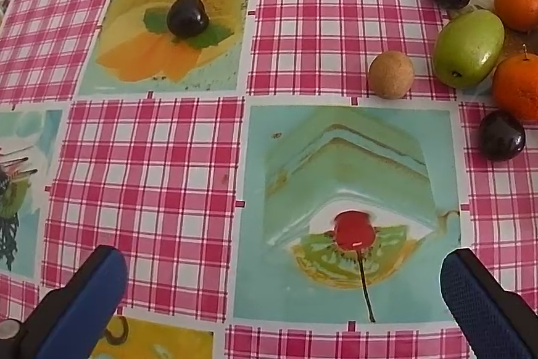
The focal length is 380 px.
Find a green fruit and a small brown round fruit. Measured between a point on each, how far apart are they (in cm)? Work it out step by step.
Green fruit: pixel (467, 49), depth ~ 17.7 cm
Small brown round fruit: pixel (392, 71), depth ~ 18.7 cm
Gap in the image plane ~ 4.2 cm
Depth gap = 18.7 - 17.7 = 1.0 cm
Straight-line distance = sqrt(gap in the image plane**2 + depth gap**2) = sqrt(4.2**2 + 1.0**2) = 4.3 cm
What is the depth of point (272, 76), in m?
0.218
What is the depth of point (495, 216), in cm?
17.5
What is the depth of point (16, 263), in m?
0.193
